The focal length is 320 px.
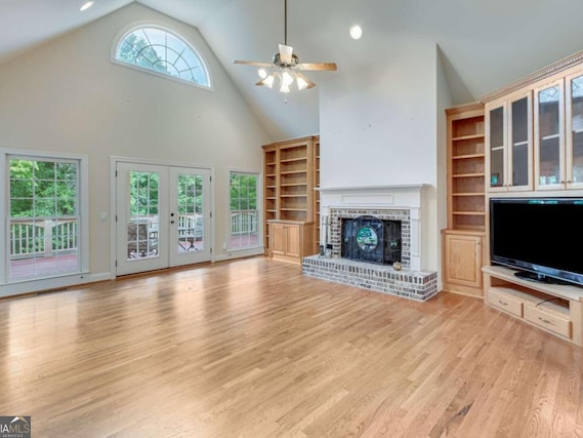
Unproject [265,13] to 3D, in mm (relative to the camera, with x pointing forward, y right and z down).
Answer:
(5266, -423, -3388)

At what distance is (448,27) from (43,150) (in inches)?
237

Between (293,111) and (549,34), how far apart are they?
14.2 feet

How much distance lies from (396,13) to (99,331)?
17.5ft

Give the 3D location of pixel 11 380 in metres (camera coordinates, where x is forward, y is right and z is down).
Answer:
(2.41, -2.11, 1.22)

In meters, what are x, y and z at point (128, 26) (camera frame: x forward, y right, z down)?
(5.67, -2.90, -3.42)

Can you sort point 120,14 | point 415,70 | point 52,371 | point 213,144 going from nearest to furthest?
1. point 52,371
2. point 415,70
3. point 120,14
4. point 213,144

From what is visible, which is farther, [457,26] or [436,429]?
[457,26]

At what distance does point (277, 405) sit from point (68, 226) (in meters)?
4.78

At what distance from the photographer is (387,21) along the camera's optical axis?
14.6 ft

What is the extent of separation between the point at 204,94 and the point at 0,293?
490cm

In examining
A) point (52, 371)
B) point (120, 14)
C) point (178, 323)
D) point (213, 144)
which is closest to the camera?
point (52, 371)

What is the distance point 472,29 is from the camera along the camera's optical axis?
398 cm

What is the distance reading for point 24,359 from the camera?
108 inches

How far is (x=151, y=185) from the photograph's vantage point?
6104 mm

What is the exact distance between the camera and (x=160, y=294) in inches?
183

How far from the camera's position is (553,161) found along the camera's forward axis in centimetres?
333

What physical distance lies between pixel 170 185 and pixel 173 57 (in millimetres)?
2555

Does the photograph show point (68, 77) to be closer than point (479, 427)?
No

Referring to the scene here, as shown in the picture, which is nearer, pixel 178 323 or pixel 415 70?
pixel 178 323

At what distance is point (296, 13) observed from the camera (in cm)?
499

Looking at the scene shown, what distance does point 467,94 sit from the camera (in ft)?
15.7

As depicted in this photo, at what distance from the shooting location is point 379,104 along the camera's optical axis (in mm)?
5138
